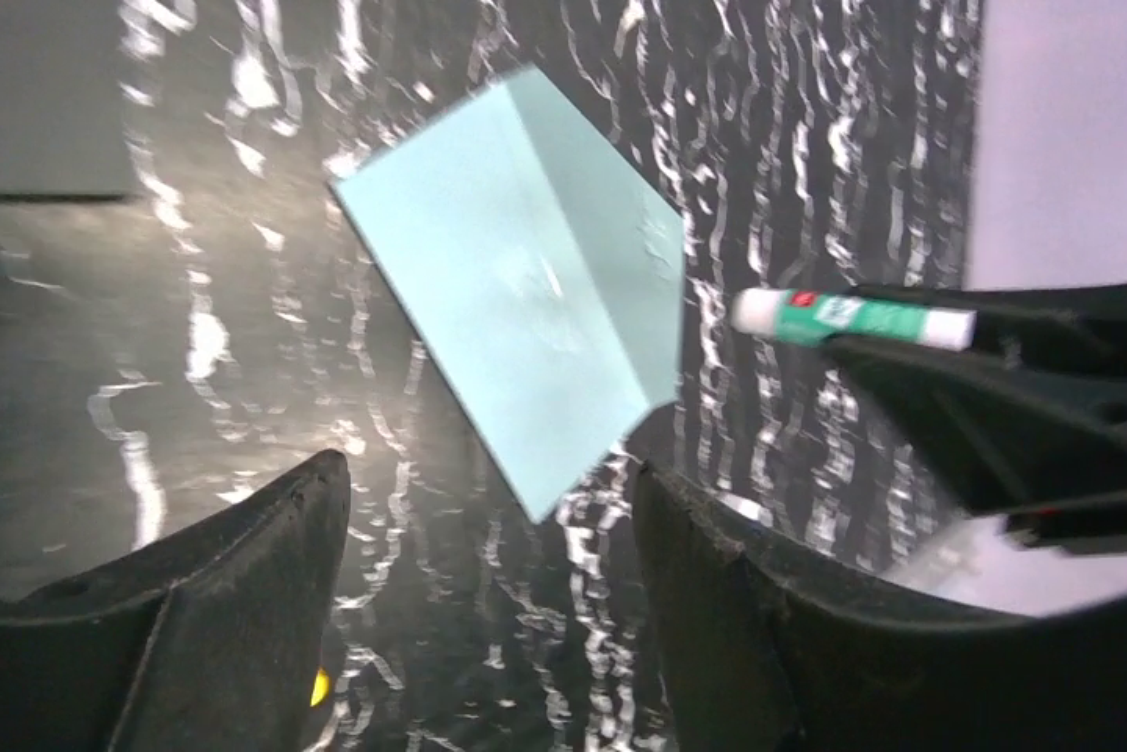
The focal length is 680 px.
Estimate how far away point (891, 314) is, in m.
0.232
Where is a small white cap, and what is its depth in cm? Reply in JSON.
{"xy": [756, 304], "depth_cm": 25.9}
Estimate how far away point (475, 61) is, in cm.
33.7
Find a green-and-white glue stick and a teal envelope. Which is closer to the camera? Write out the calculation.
Green-and-white glue stick: at (799, 317), depth ≈ 24.8 cm
Teal envelope: at (522, 234), depth ≈ 36.4 cm
Comparison: 24.8 < 36.4
Closer: green-and-white glue stick
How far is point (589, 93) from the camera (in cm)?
37.9
